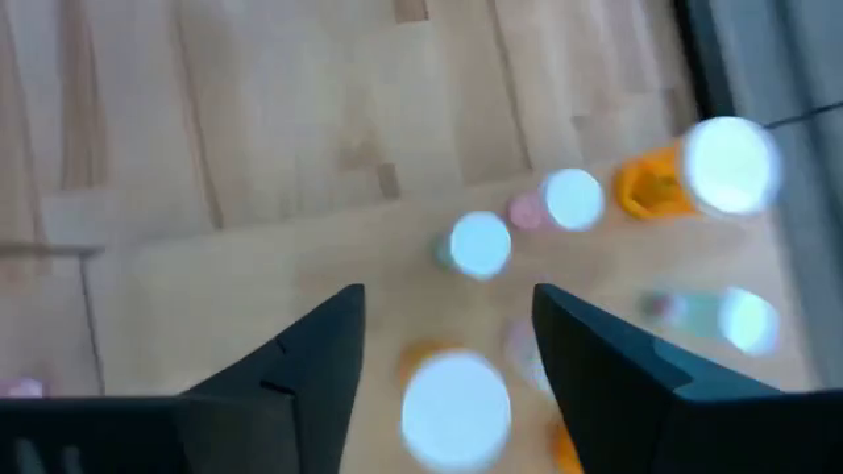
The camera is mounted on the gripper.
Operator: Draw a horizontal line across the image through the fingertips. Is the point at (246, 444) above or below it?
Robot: below
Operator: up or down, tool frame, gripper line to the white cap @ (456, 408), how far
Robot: down: 6.4 cm
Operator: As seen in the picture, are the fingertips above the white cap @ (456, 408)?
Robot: yes
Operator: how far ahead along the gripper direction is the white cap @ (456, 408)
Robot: 3.6 cm
